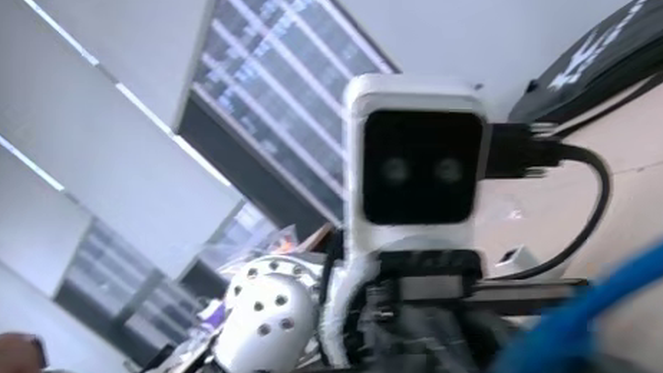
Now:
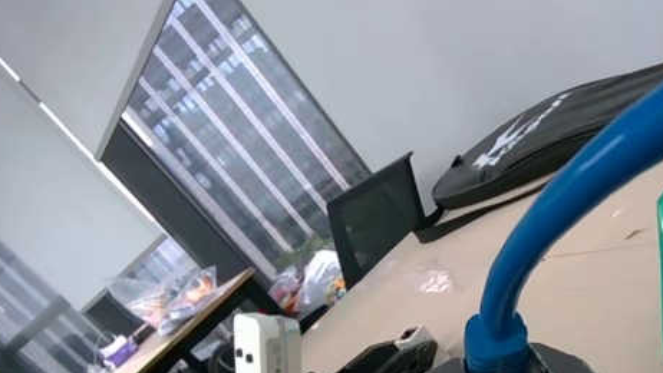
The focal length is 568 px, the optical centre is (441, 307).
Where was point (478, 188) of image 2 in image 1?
[559, 108]
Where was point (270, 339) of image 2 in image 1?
moved
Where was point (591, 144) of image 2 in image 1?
on the gripper
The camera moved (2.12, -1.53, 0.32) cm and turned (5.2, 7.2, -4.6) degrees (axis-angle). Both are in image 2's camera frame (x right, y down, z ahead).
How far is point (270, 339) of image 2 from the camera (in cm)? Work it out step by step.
Same point in image 1: it moved, so can't triangulate
Depth: about 30.0 cm
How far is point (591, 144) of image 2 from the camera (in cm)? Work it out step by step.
Same point in image 1: it moves with the camera, so can't triangulate
Depth: about 6.1 cm
